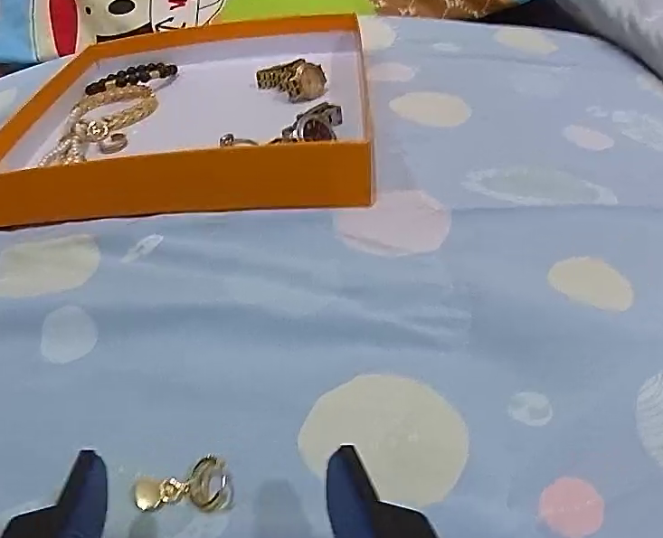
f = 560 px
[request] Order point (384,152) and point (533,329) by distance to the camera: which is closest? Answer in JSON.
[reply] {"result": "point (533,329)"}
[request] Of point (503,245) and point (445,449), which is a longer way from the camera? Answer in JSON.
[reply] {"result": "point (503,245)"}
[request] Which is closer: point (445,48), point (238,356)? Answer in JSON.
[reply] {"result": "point (238,356)"}
